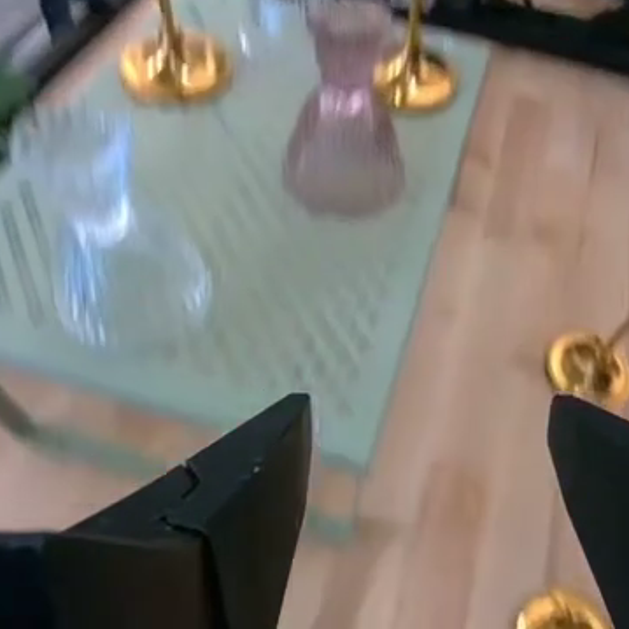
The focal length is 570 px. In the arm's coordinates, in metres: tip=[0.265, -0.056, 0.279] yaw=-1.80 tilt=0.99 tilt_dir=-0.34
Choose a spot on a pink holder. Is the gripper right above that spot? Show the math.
Pink holder: at (342, 130)
Spot straight below the gripper: (324, 626)
Gap right in the image ≈ -0.019 m (as if seen from straight overhead; perspective puts the point's pixel right of the landing spot)
Gap up in the image ≈ 0.193 m
Image right, in the arm's axes = (cos(yaw), sin(yaw)) = (cos(-1.80), sin(-1.80)) = (-0.227, -0.974)
Image up, in the arm's axes = (-sin(yaw), cos(yaw)) = (0.974, -0.227)
Move = gap right * image right + gap up * image up = -0.019 * (-0.227, -0.974) + 0.193 * (0.974, -0.227) = (0.192, -0.025) m
Goal = tip + move = (0.265, -0.056) + (0.192, -0.025) = (0.457, -0.081) m
Distance to move = sqrt(0.192^2 + (-0.025)^2) = 0.194 m
Lined up (within 0.02 m)? 0.194 >= 0.02, so no
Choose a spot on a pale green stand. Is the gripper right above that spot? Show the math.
Pale green stand: at (254, 332)
Spot straight below the gripper: (324, 626)
Gap right in the image ≈ -0.049 m
Gap up in the image ≈ 0.096 m
Image right, in the arm's axes = (cos(yaw), sin(yaw)) = (cos(-1.80), sin(-1.80)) = (-0.227, -0.974)
Image up, in the arm's axes = (-sin(yaw), cos(yaw)) = (0.974, -0.227)
Move = gap right * image right + gap up * image up = -0.049 * (-0.227, -0.974) + 0.096 * (0.974, -0.227) = (0.105, 0.026) m
Goal = tip + move = (0.265, -0.056) + (0.105, 0.026) = (0.370, -0.030) m
Distance to move = sqrt(0.105^2 + 0.026^2) = 0.108 m
Lined up (within 0.02 m)? 0.108 >= 0.02, so no
